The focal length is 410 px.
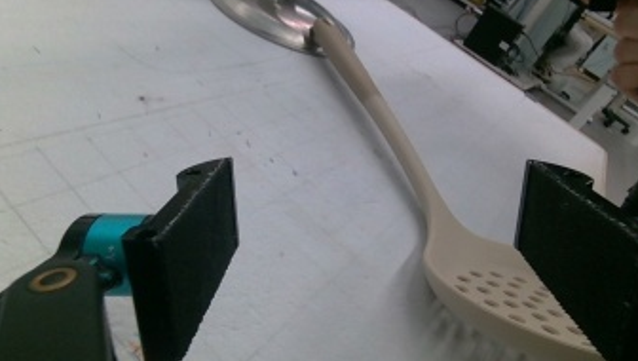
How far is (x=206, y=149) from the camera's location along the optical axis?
21.2cm

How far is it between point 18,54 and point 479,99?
413 mm

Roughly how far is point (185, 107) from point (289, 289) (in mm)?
121

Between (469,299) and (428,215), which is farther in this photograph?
(428,215)

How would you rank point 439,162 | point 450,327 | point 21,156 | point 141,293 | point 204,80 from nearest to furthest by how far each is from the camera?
1. point 141,293
2. point 21,156
3. point 450,327
4. point 204,80
5. point 439,162

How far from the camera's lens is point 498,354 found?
0.190 m

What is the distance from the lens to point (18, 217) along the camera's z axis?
0.485ft

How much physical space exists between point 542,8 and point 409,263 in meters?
3.361

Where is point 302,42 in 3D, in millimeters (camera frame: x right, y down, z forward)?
(-13, -118, 350)

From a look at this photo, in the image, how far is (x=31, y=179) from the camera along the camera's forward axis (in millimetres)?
160

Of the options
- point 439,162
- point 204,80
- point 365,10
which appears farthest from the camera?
point 365,10

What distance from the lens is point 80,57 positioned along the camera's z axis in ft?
0.735

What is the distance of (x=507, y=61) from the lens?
113.52 inches

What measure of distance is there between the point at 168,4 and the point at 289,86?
0.376ft

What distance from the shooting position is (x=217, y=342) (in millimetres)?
143

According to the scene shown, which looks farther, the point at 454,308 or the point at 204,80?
the point at 204,80

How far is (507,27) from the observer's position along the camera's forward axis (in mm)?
2740

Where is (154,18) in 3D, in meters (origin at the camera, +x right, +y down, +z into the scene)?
(-0.114, -0.114, 0.289)

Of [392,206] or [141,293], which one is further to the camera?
[392,206]

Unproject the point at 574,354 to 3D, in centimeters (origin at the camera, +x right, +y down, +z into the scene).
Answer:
(9.3, 6.3, 14.7)

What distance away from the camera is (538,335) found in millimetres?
154

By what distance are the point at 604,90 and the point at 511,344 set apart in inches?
118.44
